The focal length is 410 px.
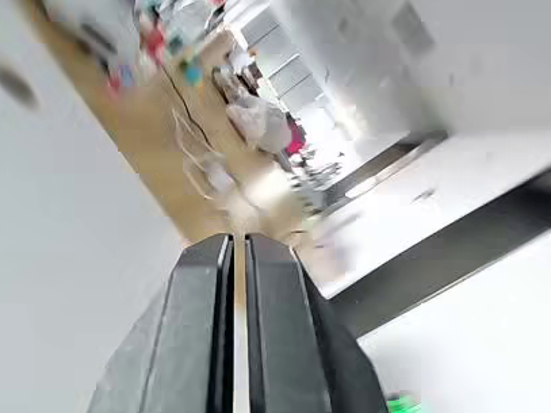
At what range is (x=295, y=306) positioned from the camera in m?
0.068

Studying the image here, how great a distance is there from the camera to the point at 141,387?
0.058 meters

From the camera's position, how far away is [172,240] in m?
0.492

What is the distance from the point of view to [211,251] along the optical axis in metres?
0.084

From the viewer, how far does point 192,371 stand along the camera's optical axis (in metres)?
0.060

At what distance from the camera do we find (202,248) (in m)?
0.086

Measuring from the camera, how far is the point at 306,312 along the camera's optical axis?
6.7 cm

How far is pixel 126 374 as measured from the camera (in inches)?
2.35

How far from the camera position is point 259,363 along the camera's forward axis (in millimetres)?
60

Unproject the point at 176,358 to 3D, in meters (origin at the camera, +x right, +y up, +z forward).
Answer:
(-0.015, -0.023, 0.061)
